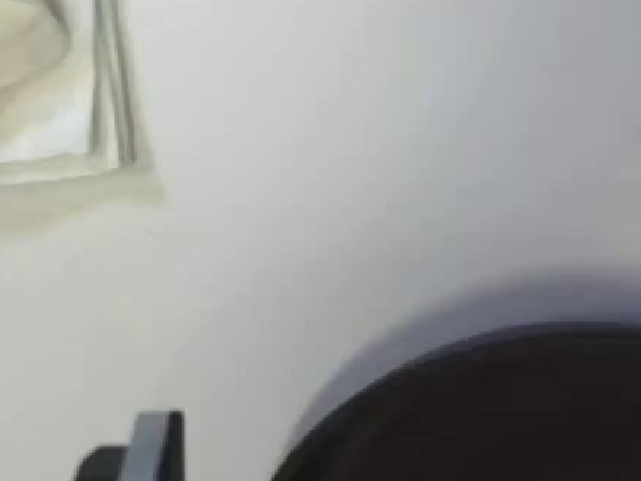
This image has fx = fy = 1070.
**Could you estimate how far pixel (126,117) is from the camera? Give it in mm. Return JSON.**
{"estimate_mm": 468}

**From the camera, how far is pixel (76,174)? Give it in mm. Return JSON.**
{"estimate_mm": 473}

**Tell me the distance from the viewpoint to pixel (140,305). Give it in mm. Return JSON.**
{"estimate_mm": 507}

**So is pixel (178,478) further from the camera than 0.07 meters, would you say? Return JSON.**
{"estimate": true}

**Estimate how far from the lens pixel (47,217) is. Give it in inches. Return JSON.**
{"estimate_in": 19}

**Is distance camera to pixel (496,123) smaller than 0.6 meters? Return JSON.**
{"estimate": true}

